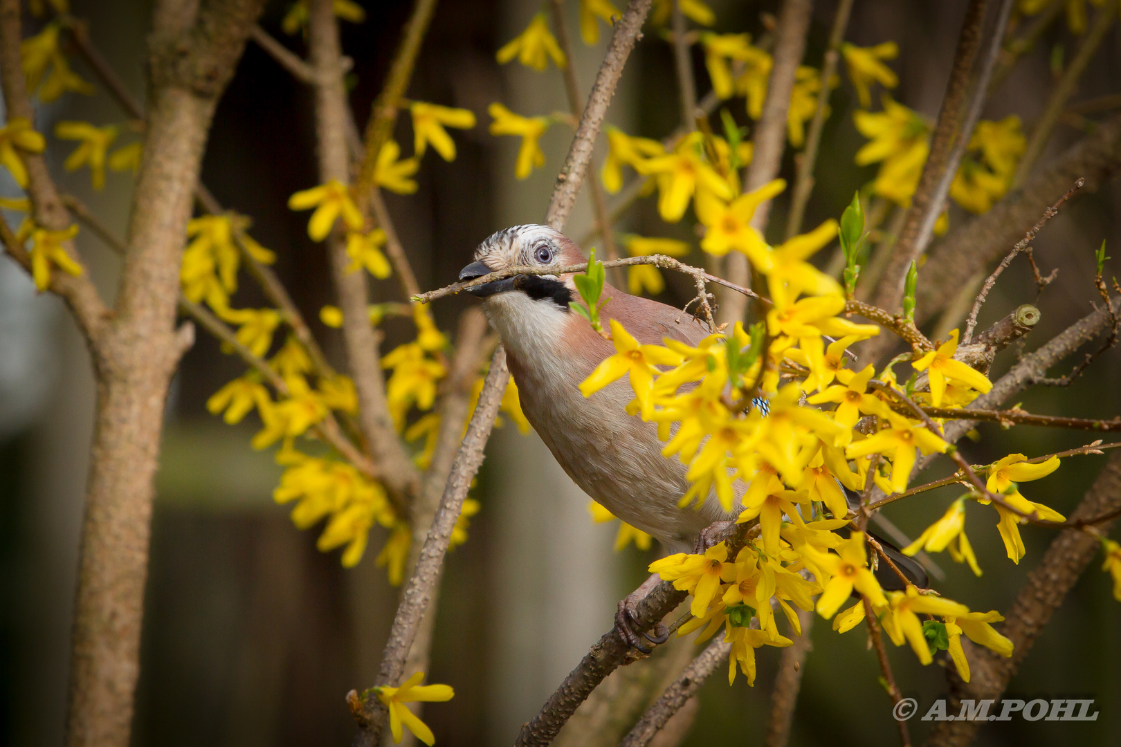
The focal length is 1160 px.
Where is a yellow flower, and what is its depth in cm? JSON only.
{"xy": [1014, 497], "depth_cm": 39.7}
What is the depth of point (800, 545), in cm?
39.0
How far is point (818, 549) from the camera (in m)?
0.392
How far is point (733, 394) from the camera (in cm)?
37.2
